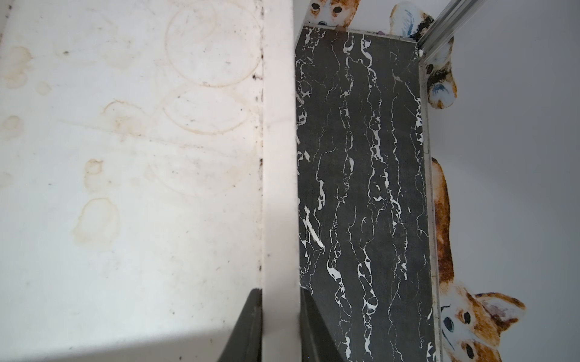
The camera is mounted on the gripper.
Along the camera's viewing axis, the spot at pixel (x=275, y=184) is 3.7 inches out.
Of the spot at pixel (x=378, y=77) and the spot at pixel (x=122, y=235), the more remote from the camera is the spot at pixel (x=378, y=77).
For the spot at pixel (x=69, y=16) versus the spot at pixel (x=338, y=273), closer to the camera is the spot at pixel (x=69, y=16).
The distance between the camera and the spot at pixel (x=128, y=236) comes out to 4.1 inches.
Measured from the camera, the spot at pixel (x=408, y=243) is 15.1 inches away.
The vector from the spot at pixel (x=275, y=184) to the spot at pixel (x=378, y=77) has a length of 18.6 inches.
The vector from the spot at pixel (x=338, y=273) to the spot at pixel (x=408, y=243) has a length of 5.8 inches.
A straight line from the spot at pixel (x=122, y=235) to the spot at pixel (x=69, y=16) would be 4.7 inches long.
